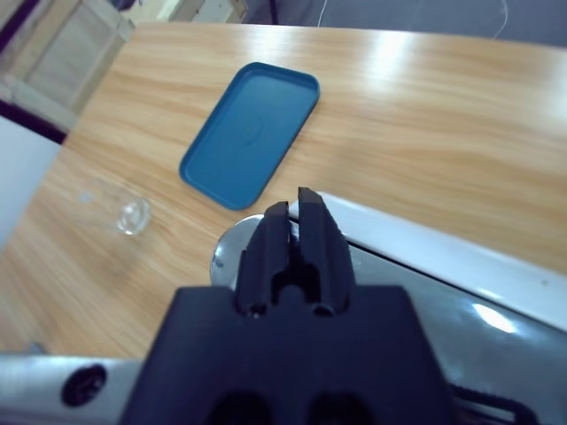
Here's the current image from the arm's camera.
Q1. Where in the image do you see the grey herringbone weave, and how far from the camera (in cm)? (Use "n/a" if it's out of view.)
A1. n/a

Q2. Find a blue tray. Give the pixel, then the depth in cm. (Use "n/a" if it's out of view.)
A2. <252, 134>, 40.9 cm

